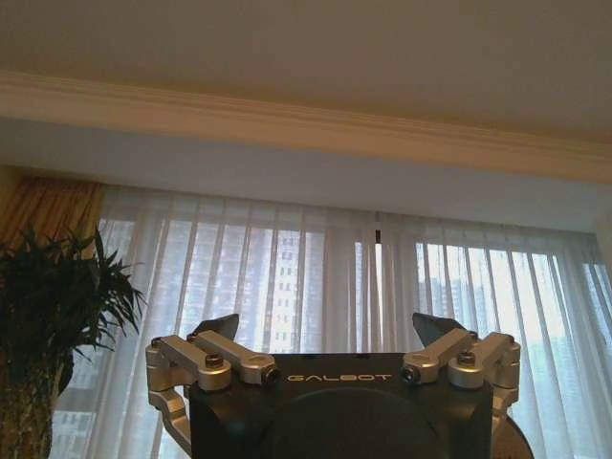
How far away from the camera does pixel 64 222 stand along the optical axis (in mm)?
2306

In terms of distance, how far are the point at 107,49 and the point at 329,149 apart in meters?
1.086

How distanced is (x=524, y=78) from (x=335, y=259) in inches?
59.08

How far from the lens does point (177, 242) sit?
2.518 m

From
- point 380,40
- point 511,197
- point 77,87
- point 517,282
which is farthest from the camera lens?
point 517,282

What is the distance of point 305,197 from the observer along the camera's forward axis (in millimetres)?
2388

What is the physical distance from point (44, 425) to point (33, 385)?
16.1 cm

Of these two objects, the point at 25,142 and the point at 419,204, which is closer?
the point at 25,142

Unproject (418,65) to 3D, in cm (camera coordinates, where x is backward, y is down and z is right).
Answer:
(-162.3, -72.6, 49.1)

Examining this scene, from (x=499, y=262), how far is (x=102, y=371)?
2.728 metres

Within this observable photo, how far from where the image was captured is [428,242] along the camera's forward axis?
2.756 metres

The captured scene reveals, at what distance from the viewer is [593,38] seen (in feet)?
4.762

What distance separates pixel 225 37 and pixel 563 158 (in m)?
1.819

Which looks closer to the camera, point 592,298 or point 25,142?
point 25,142

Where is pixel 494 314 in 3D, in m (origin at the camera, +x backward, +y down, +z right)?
(-2.579, 0.561, 1.310)

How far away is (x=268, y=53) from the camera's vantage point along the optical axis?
160.9 cm

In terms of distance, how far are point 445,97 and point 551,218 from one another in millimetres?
1265

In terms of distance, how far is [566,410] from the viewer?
2.373m

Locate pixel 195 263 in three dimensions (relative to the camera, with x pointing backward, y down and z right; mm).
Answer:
(-2478, 201, -721)

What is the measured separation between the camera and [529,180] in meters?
2.005

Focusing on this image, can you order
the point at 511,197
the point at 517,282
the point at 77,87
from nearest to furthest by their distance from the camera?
the point at 77,87 < the point at 511,197 < the point at 517,282

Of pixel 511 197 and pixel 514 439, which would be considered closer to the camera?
pixel 514 439

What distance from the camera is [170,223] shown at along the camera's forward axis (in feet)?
8.405
